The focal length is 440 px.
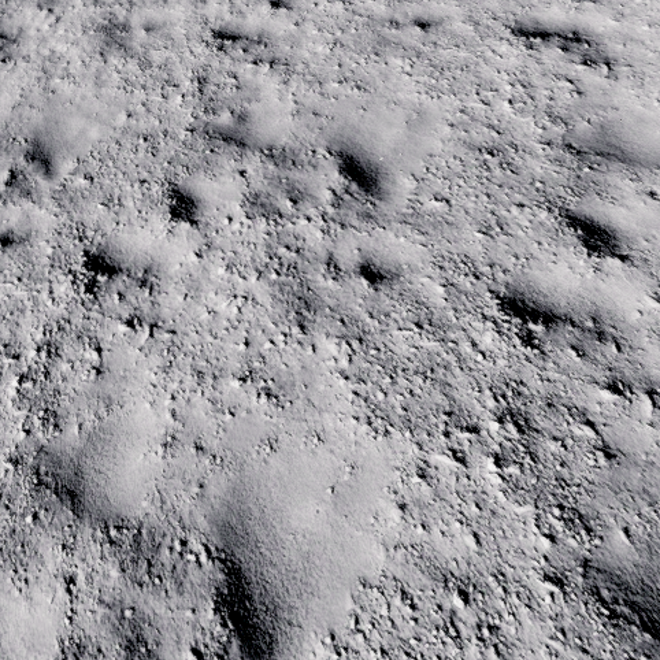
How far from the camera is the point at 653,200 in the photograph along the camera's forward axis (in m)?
4.11

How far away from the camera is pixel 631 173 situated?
432 cm

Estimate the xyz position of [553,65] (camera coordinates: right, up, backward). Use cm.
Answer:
(265, 312, -533)

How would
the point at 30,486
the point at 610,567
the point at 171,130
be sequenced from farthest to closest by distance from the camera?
1. the point at 171,130
2. the point at 30,486
3. the point at 610,567

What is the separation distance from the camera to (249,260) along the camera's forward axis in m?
4.34

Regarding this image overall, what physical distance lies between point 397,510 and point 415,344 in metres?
1.33

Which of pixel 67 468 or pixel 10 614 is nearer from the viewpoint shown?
pixel 10 614

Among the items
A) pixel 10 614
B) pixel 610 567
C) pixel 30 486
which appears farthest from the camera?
pixel 30 486

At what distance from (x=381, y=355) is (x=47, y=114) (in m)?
5.91

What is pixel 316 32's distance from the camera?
631cm

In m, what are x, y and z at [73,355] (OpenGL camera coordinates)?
(-2.36, -0.24, -4.04)

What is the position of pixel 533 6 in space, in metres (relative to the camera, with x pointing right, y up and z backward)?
(2.66, 4.22, -5.94)

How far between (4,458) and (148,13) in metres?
7.01

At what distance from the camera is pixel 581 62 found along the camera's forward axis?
528cm

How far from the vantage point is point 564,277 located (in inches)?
150

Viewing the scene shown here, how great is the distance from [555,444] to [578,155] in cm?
312

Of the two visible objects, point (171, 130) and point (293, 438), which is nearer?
point (293, 438)

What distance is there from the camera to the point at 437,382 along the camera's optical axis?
343cm

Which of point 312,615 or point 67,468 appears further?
point 67,468

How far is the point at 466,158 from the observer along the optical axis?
15.5 feet

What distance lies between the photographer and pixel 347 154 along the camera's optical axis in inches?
197

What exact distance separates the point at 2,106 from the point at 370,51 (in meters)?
5.23

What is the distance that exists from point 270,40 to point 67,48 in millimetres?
3212
